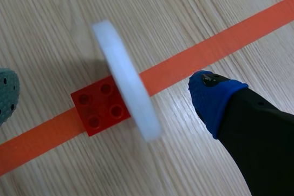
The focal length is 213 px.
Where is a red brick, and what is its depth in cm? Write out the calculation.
Position in the image: (99, 107)
Edges: (90, 85), (109, 126)
Size in the image = √((109 − 90)² + (126 − 85)²) = 45 px
Real size ≈ 3.1 cm
Depth = focal length × real size / size in the image = 213 × 3.1 / 45 = 14.7 cm
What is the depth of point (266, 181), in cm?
6.9
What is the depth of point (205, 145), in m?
0.164
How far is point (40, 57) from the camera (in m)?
0.168
